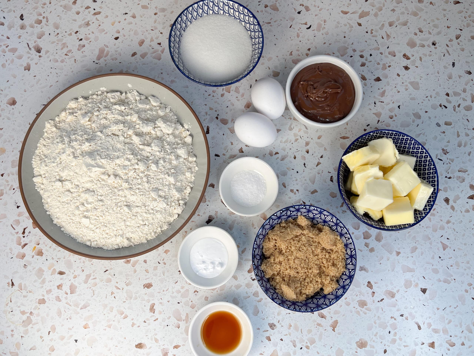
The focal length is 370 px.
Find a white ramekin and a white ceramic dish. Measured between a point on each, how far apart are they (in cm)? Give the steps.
White ramekin: at (336, 63), depth ≈ 49.0 cm
White ceramic dish: at (86, 91), depth ≈ 50.4 cm
Gap across the image ≈ 33.6 cm
Depth gap = 50.4 - 49.0 = 1.4 cm
Straight-line distance = √(gap across the image² + depth gap²) = √(33.6² + 1.4²) = 33.6 cm
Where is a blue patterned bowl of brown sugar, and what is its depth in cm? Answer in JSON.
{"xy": [304, 268], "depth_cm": 48.2}
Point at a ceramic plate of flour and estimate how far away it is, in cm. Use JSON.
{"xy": [113, 166], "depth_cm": 48.2}
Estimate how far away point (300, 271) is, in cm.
48.2
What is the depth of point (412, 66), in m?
0.54
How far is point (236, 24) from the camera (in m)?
0.51
